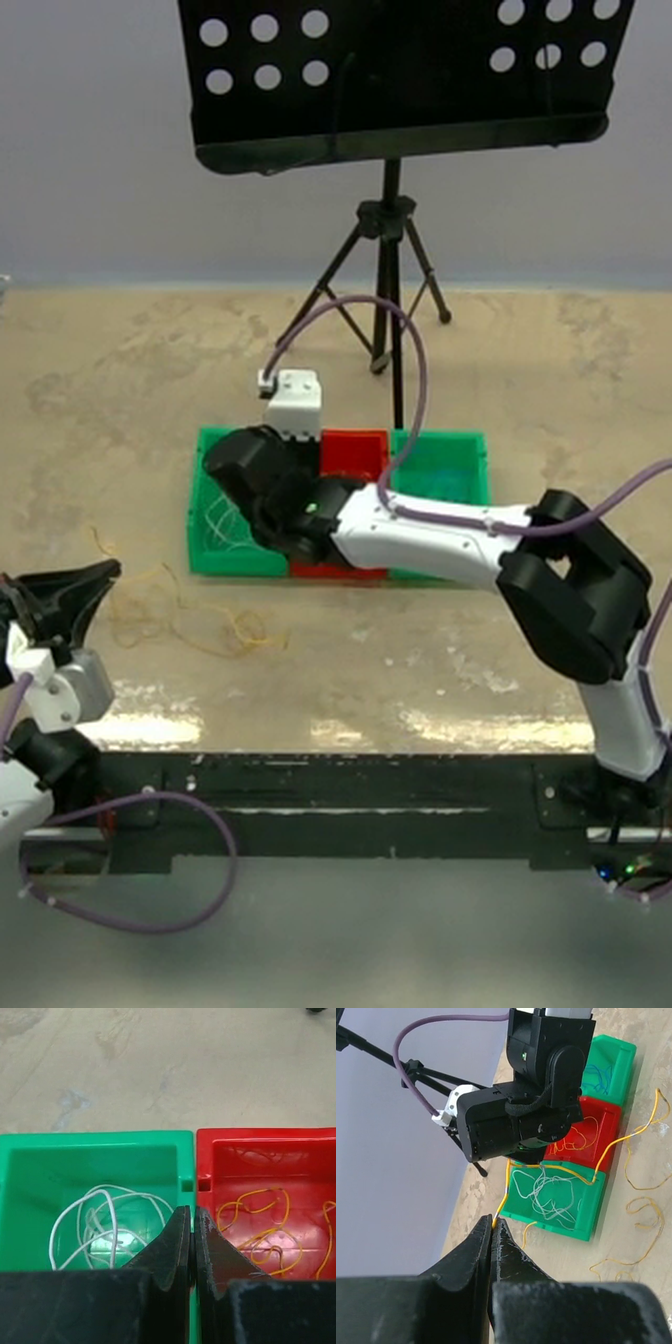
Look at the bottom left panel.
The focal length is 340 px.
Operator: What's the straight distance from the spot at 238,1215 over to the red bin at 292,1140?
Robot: roughly 8.5 cm
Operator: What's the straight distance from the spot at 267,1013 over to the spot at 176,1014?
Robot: roughly 8.6 cm
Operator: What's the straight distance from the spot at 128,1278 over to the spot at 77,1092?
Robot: roughly 29.3 cm
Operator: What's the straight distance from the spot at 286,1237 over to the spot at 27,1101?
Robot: roughly 25.0 cm
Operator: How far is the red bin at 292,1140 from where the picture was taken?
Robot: roughly 18.7 cm
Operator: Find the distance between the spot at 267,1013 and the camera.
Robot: roughly 30.5 cm
